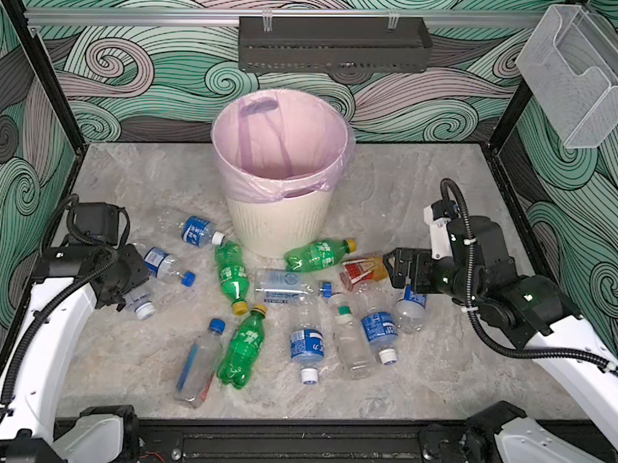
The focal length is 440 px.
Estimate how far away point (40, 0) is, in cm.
95.8
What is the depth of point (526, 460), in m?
0.59
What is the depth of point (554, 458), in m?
0.56
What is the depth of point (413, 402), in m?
0.81
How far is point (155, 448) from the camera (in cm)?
75.0
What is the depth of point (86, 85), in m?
1.14
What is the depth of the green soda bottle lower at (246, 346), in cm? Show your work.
True size ≈ 16.4 cm
Edge pixels: (226, 385), (265, 306)
Apparent size = sqrt((265 - 226)^2 + (385 - 306)^2) = 88 px
Depth = focal length * true size / apparent size = 440 * 16.4 / 88 = 82.0 cm
